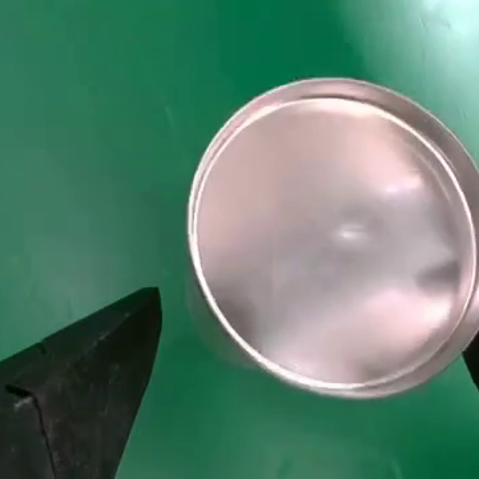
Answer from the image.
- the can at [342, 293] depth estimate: 8.9 cm
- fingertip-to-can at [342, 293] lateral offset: right by 0.3 cm
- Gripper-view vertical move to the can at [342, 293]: up
